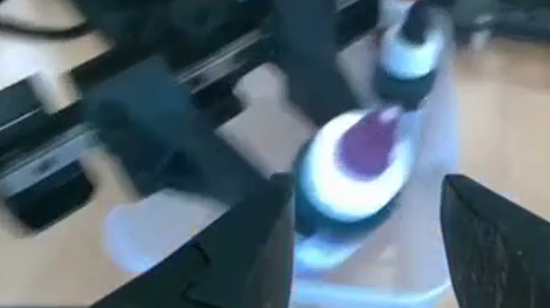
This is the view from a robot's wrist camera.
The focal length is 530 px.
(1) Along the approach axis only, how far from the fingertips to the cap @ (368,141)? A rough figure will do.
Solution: Estimated 0.03 meters.
